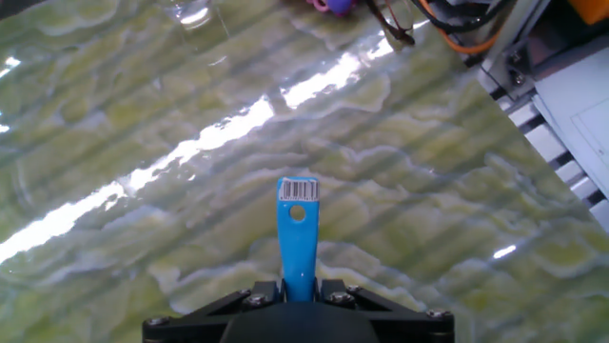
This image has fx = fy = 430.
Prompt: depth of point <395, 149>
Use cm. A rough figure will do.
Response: 38cm

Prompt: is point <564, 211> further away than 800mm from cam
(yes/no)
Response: no

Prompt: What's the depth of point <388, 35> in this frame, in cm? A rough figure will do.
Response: 42cm

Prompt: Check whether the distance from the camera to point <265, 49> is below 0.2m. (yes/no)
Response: no

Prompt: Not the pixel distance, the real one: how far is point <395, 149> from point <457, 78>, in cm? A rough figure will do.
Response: 9cm

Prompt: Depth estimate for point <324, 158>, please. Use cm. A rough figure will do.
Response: 39cm

